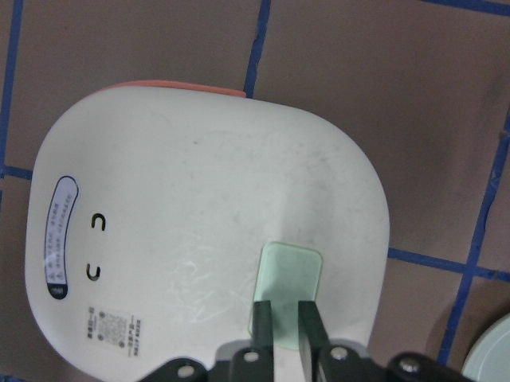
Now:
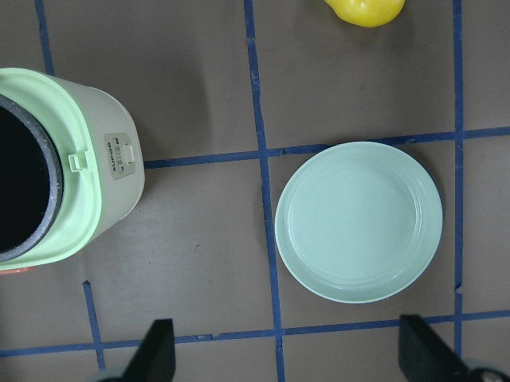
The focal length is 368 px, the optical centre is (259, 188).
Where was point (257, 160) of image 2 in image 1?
[460, 275]
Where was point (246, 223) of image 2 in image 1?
[417, 344]
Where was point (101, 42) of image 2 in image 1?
[324, 81]
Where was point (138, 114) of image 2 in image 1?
hidden
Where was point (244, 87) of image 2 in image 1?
[477, 186]
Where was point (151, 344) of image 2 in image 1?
on the gripper
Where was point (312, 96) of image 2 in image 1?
out of view
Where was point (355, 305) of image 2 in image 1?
out of view
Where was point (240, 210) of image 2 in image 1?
[415, 326]
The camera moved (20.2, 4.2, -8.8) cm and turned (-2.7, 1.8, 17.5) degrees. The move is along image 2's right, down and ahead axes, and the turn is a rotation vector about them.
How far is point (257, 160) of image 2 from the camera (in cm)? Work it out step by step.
Same point in image 1: (460, 275)
Lens distortion: small
Without the rotation = (460, 275) rotated by (2.7, -1.8, -17.5) degrees = (458, 195)
Shift in x = 458 − 257 = 201 px
Pixels from centre = 458 − 259 = 199 px
Depth = (focal length × move right − pixels from centre × move ahead) ÷ shift = (368 × 20.2 − 199 × (-8.8)) ÷ 201 = (7433.6 − (-1751.2)) ÷ 201 = 9184.8 ÷ 201 = 45.7 cm
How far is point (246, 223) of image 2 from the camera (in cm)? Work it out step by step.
Same point in image 1: (417, 344)
Lens distortion: small
Without the rotation = (417, 344) rotated by (2.7, -1.8, -17.5) degrees = (437, 271)
Shift in x = 437 − 246 = 191 px
Pixels from centre = 437 − 259 = 178 px
Depth = (focal length × move right − pixels from centre × move ahead) ÷ shift = (368 × 20.2 − 178 × (-8.8)) ÷ 191 = (7433.6 − (-1566.4)) ÷ 191 = 9000 ÷ 191 = 47.1 cm
